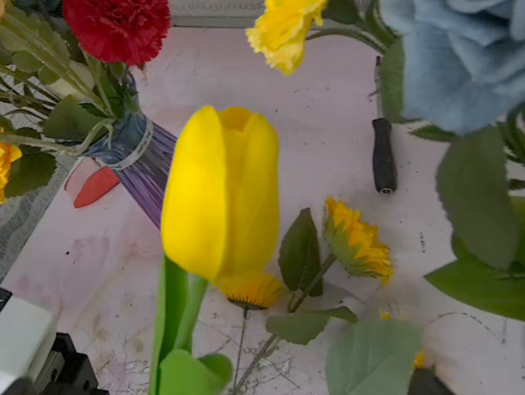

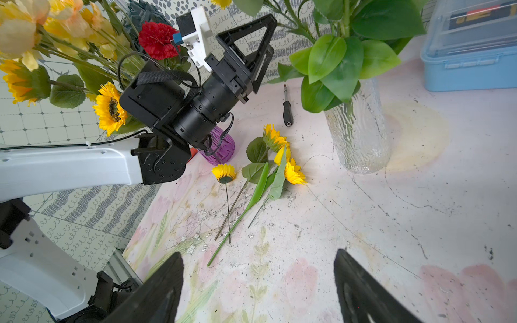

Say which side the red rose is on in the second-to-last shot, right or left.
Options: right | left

left

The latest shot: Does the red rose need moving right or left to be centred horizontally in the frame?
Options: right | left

right

